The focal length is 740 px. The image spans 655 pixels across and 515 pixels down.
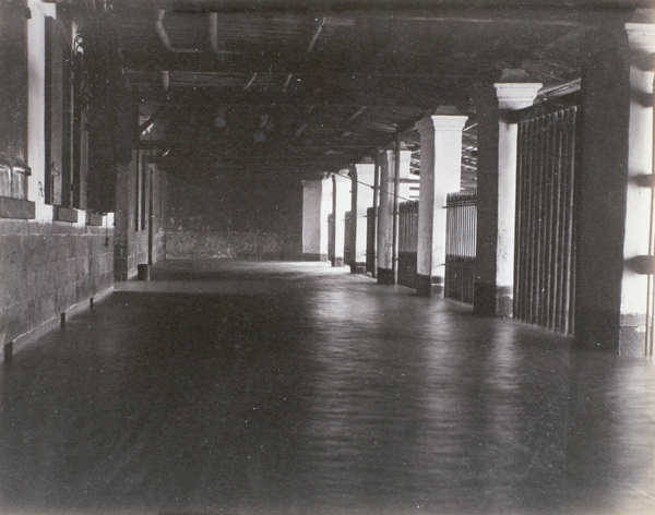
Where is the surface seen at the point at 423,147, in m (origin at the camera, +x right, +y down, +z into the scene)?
(1.94, -2.23, 15.07)

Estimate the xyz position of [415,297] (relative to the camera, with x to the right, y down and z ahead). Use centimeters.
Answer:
(173, 79, 1466)

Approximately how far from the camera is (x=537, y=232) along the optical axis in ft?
33.2

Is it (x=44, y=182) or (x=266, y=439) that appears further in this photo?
(x=44, y=182)

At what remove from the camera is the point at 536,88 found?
10883 millimetres

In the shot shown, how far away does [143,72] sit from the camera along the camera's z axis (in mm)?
13070

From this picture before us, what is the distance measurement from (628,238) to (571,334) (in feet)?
6.13

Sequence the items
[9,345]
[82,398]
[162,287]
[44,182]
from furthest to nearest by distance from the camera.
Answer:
1. [162,287]
2. [44,182]
3. [9,345]
4. [82,398]

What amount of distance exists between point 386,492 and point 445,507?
0.29 metres

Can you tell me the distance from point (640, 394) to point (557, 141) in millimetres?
4725

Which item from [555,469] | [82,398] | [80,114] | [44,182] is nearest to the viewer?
[555,469]

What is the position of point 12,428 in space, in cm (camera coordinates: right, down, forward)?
(-185, 101, 437)

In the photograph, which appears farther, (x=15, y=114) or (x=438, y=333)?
(x=438, y=333)

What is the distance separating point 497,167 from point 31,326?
22.5 feet

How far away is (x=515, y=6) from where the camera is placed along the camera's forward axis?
443 centimetres

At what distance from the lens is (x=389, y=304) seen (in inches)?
507

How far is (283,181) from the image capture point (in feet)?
107

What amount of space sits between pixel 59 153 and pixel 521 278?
6.43m

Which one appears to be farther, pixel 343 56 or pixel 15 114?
pixel 343 56

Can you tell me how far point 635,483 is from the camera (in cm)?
353

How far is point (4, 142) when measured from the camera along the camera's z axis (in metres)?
6.91

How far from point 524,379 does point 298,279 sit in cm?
1326

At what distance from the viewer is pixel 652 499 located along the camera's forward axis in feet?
10.9
